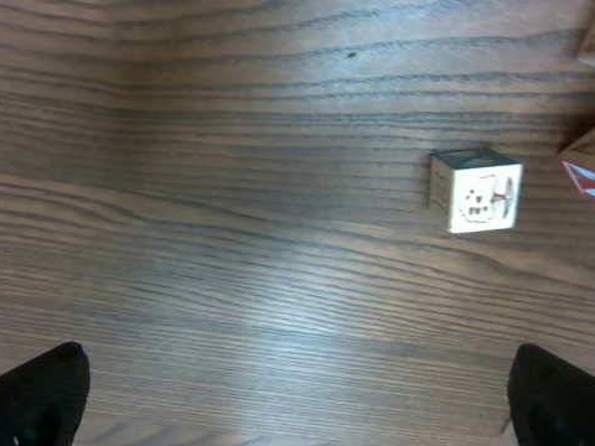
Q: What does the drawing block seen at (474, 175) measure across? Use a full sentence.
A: The breadth of the drawing block seen at (474, 175) is about 1.5 inches.
